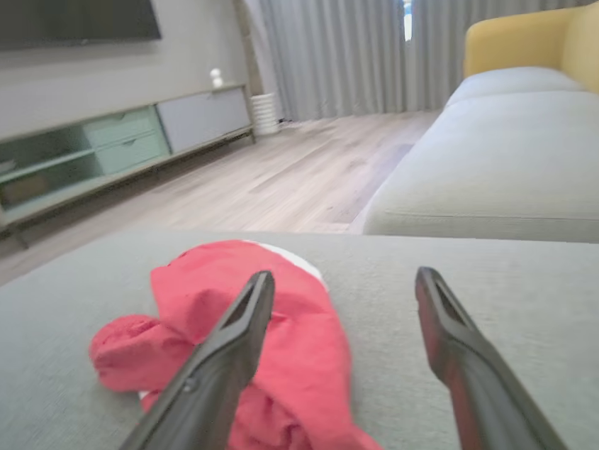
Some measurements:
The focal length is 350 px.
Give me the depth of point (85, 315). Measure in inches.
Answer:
~14 inches.
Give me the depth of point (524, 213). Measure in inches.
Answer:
~18 inches.
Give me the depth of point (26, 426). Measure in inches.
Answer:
~10 inches.
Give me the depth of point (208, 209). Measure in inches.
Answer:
~71 inches.
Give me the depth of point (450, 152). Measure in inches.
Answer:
~27 inches.
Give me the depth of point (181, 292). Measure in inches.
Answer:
~9 inches.
